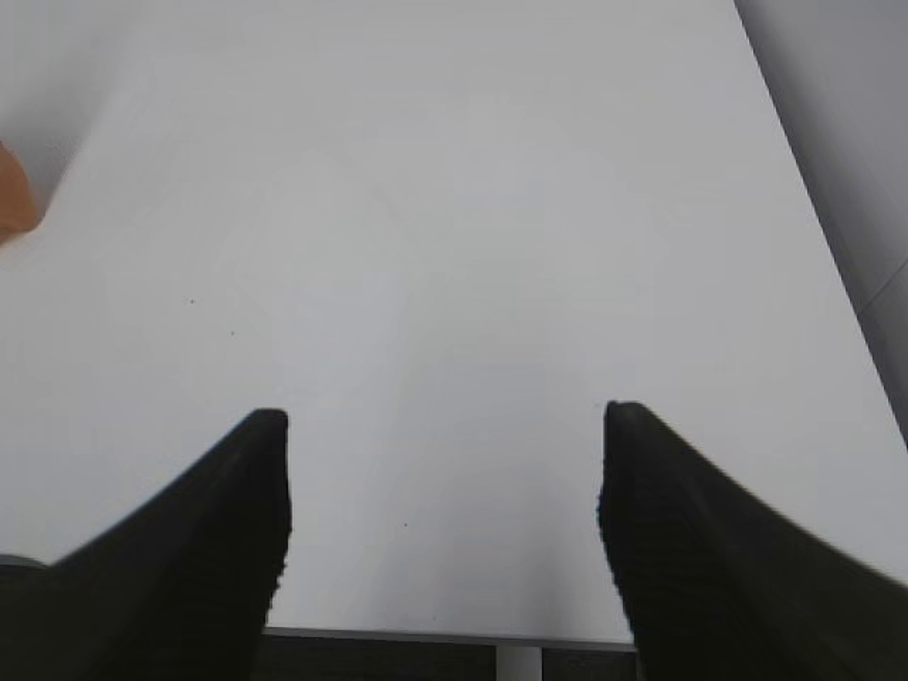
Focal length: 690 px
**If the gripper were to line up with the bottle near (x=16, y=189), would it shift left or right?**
Left, that's it.

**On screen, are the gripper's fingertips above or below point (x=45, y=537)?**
In the image, the gripper's fingertips are above point (x=45, y=537).

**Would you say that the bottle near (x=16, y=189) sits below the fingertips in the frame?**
No.

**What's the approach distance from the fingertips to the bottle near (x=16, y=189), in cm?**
About 30.1cm along the axis.

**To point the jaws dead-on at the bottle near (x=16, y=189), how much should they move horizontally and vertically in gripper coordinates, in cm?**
It's 24.1cm to the left and 2.7cm down.

